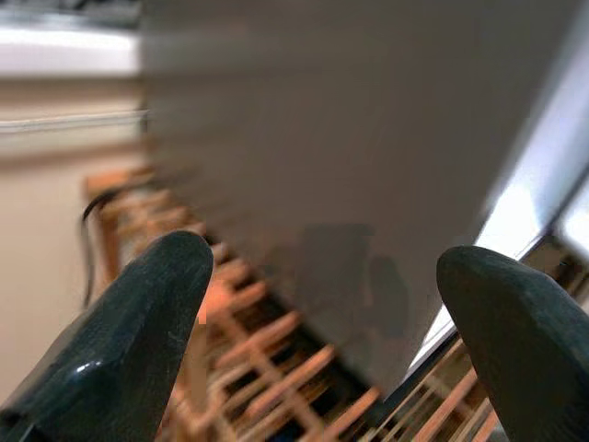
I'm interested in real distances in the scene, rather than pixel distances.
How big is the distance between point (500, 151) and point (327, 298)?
7.06 inches

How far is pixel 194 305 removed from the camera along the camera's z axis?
0.289 feet

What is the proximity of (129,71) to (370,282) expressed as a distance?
0.37 metres

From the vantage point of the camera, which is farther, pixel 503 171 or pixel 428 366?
pixel 428 366

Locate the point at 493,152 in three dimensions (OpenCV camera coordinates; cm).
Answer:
(9.0, -3.2, 17.1)

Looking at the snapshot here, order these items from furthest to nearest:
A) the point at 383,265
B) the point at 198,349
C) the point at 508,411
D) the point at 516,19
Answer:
1. the point at 198,349
2. the point at 383,265
3. the point at 516,19
4. the point at 508,411

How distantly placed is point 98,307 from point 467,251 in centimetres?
8.2

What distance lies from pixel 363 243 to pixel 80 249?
43.8cm

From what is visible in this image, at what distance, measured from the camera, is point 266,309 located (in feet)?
1.23

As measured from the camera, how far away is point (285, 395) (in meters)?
0.30

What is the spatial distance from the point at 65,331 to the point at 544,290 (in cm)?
8.4

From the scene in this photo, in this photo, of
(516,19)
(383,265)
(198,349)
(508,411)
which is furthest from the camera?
(198,349)

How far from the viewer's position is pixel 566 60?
0.14 m

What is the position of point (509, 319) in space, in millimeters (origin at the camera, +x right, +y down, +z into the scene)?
(41, 19, 73)

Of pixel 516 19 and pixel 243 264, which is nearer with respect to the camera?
pixel 516 19

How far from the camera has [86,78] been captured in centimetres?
42.0

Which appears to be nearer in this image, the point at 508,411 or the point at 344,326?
the point at 508,411

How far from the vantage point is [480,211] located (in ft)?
0.61

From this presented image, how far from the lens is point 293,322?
0.35 m

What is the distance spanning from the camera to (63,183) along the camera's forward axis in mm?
466

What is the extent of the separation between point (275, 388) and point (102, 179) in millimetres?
355

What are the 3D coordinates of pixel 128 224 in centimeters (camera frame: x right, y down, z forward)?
(-20.4, 0.1, 46.1)

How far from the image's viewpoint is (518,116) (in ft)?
0.52
